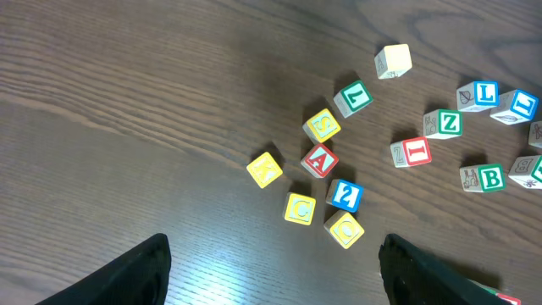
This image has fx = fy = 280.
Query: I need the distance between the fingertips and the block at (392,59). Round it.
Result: ~0.31 m
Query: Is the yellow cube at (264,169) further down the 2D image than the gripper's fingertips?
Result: no
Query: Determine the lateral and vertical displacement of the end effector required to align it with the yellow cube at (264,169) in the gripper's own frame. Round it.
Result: left by 0.01 m; down by 0.08 m
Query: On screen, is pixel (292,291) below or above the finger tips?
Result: below
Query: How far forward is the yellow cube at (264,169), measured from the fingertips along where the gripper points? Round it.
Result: ~0.19 m
